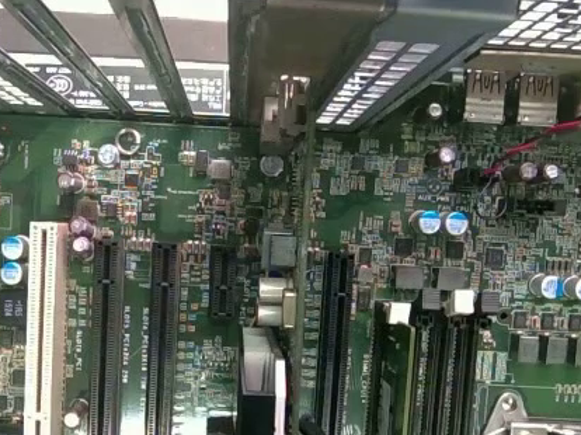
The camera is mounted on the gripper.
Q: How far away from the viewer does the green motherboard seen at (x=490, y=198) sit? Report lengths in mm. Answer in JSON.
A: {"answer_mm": 207}
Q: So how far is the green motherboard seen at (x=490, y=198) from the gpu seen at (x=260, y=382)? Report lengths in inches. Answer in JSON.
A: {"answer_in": 4.7}
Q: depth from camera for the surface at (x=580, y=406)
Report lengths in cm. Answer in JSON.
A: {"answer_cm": 21.0}
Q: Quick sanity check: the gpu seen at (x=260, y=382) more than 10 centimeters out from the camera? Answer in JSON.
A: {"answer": true}
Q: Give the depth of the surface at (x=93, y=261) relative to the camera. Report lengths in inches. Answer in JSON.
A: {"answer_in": 7.5}
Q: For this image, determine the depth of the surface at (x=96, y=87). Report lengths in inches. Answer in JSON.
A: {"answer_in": 6.3}
